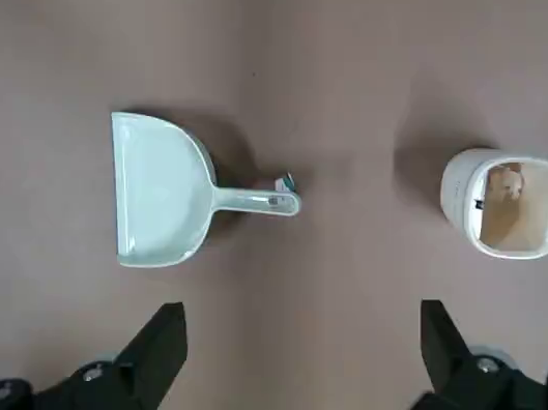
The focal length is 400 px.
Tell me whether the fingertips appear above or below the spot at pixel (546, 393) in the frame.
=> Above
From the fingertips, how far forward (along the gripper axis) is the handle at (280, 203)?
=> About 405 millimeters
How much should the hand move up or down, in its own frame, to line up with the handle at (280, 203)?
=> Down 49 millimeters
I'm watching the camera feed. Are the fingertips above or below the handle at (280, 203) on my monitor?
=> Below
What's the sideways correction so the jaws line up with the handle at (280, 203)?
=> Left 61 millimeters
